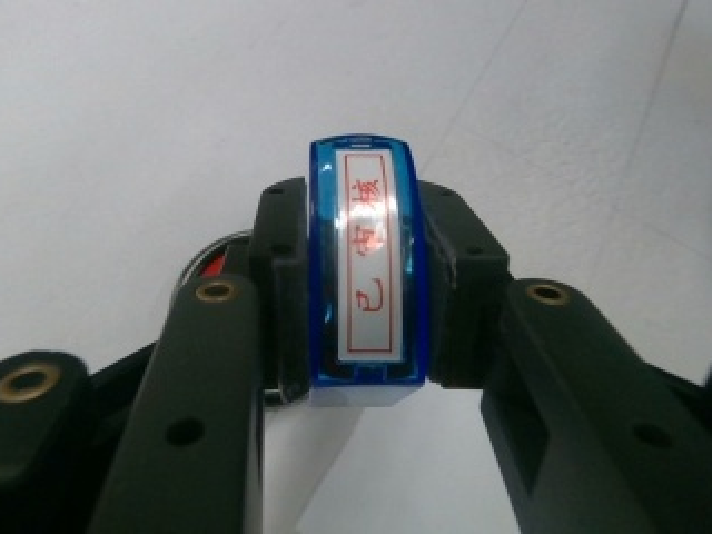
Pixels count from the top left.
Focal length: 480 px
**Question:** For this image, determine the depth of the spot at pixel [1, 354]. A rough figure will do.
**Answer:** 6 inches

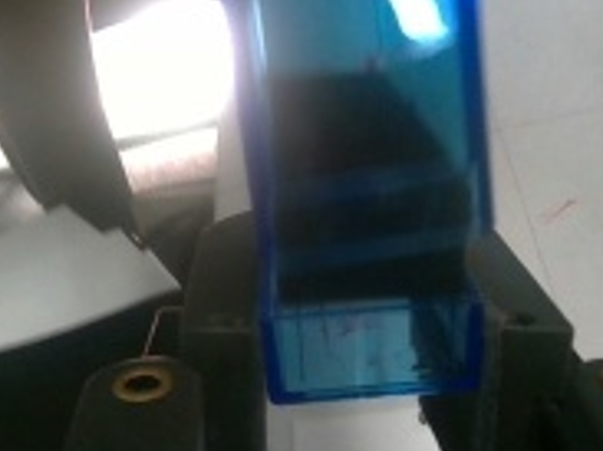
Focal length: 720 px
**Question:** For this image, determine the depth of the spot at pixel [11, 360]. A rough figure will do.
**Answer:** 10 inches

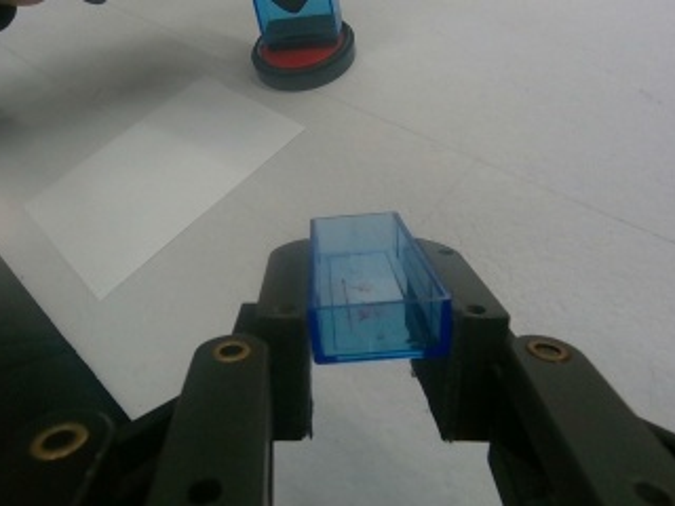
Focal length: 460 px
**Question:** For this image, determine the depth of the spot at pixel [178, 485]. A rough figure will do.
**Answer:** 2 inches

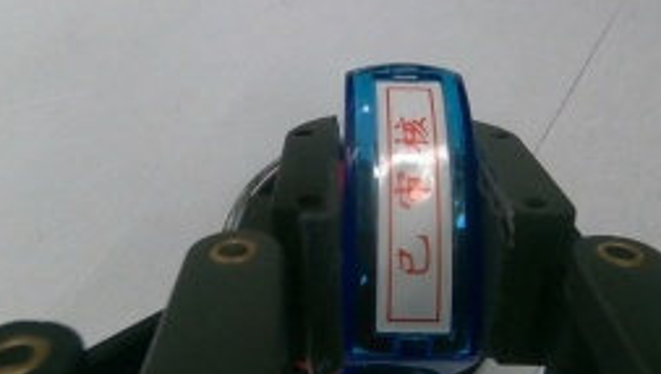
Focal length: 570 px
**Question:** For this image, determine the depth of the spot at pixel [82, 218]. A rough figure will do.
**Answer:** 6 inches

